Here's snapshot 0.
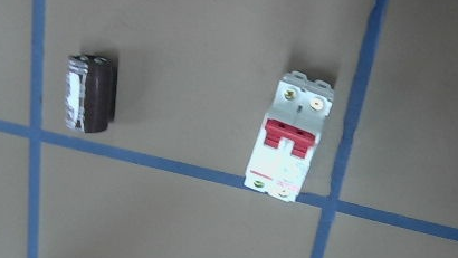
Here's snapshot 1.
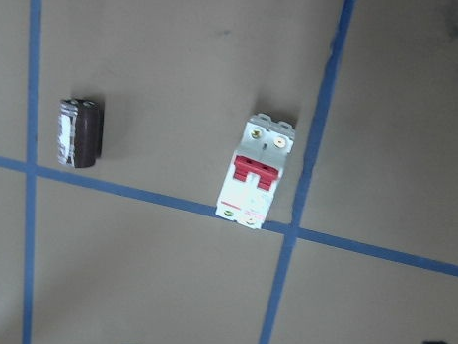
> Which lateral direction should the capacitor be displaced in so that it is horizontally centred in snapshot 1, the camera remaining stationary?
right
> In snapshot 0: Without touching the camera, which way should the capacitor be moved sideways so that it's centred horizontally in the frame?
right
